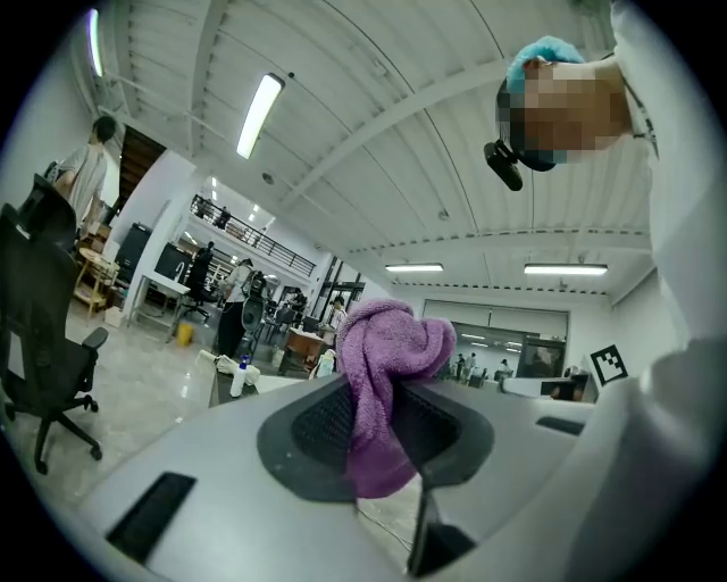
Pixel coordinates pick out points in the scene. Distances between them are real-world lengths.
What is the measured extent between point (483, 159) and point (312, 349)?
3837mm

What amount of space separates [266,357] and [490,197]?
168.02 inches

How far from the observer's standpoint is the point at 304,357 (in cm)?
338.1

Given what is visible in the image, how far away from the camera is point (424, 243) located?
9.192 ft

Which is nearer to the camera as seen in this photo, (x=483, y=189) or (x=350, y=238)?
(x=483, y=189)

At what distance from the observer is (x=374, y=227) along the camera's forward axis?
2895mm

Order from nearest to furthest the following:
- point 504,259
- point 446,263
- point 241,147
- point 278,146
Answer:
point 241,147
point 278,146
point 504,259
point 446,263

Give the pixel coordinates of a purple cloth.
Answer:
(386, 374)

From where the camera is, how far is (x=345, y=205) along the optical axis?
2.519 meters

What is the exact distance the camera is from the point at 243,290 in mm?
2034

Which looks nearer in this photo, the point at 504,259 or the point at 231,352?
the point at 231,352

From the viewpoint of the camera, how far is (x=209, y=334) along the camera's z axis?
222.8 cm

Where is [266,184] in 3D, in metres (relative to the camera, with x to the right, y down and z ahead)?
(-1.710, -1.795, 2.453)

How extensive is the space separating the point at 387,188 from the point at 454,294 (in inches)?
125.81

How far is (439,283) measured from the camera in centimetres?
425.7

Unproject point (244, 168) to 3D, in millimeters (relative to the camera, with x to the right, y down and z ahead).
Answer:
(-1975, -1965, 2122)

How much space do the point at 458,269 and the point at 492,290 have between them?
109.3cm

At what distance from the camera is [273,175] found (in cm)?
220.4
